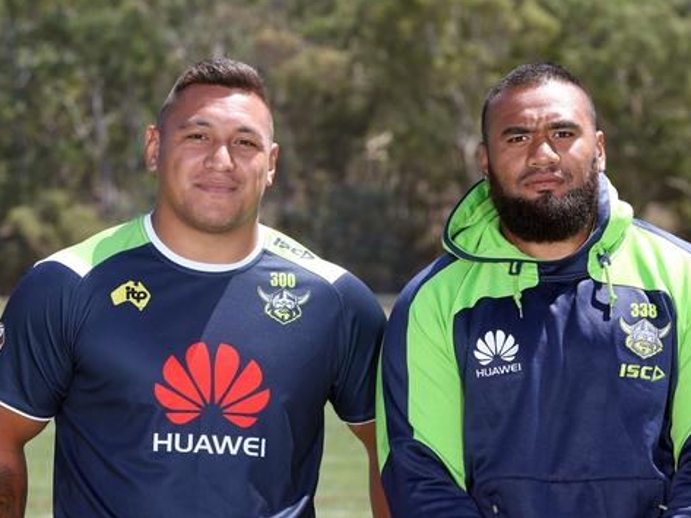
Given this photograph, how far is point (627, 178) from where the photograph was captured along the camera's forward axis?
52.1 m

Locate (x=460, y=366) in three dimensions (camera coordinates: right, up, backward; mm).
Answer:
(313, -293, -4035)

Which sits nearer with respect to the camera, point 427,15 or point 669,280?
point 669,280

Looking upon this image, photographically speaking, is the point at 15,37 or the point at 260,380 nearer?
the point at 260,380

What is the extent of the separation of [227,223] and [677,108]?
48.3m

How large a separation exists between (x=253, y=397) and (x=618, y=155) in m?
48.3

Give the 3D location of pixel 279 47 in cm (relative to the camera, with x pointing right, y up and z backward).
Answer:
(-251, 810, -5715)

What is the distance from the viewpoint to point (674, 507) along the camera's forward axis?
12.6ft

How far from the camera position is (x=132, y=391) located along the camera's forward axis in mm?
4200

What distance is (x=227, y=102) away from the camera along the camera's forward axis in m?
4.35

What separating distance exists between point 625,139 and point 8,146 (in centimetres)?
2309

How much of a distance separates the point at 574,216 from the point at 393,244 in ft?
162

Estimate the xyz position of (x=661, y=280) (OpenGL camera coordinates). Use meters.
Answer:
(0.86, -0.06, -4.02)

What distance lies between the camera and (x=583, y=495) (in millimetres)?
3896

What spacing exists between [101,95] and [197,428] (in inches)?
2129

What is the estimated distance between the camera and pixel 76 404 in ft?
13.9

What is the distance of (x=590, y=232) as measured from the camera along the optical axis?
4.12 meters

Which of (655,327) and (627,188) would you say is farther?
(627,188)

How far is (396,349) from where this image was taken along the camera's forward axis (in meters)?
4.06

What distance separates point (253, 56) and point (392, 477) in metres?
54.6

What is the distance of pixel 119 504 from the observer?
13.6 ft
